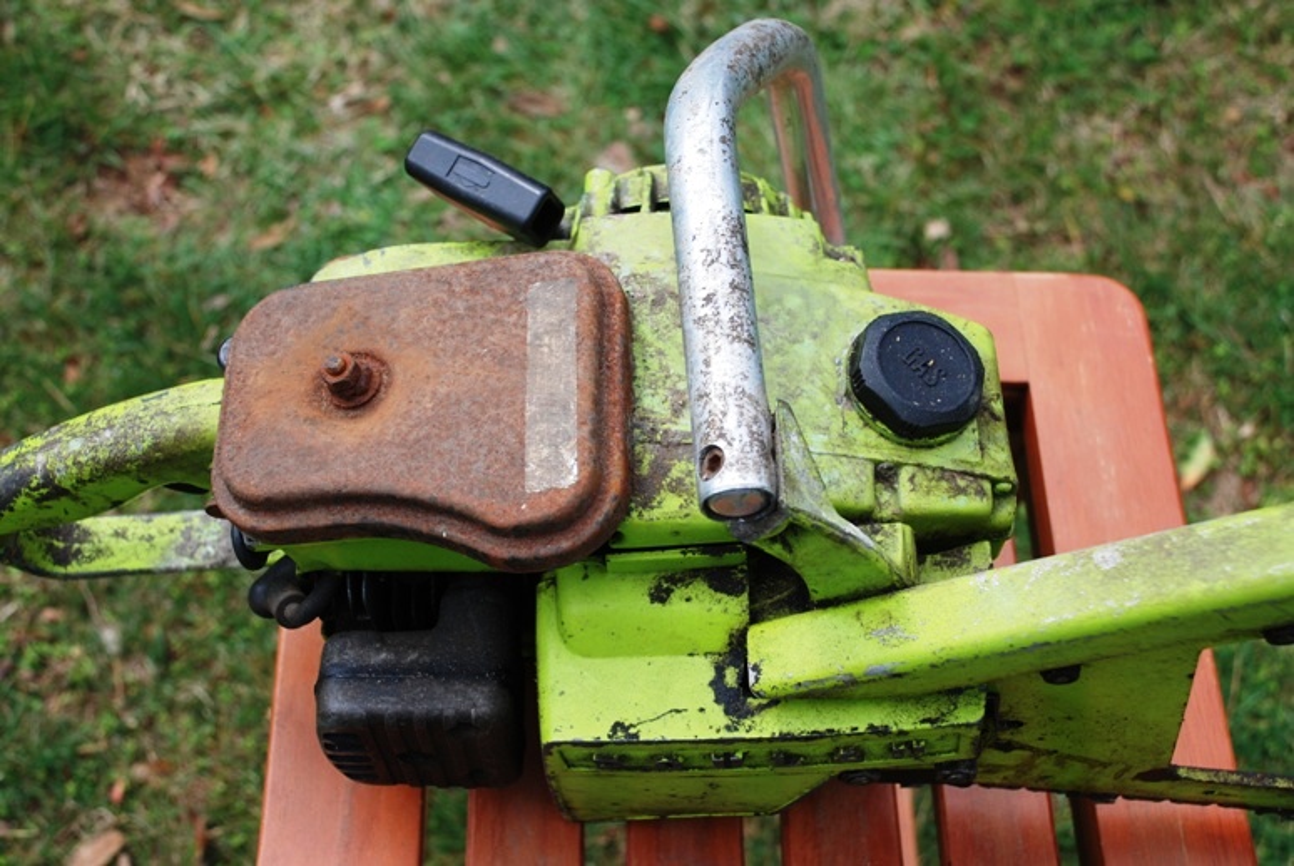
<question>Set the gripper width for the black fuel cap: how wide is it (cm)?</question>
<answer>Best guess: 5.1 centimetres.</answer>
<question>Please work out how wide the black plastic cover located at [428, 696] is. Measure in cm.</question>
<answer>Around 8.6 centimetres, I'd say.</answer>
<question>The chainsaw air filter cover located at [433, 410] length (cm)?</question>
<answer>Around 14.4 centimetres long.</answer>
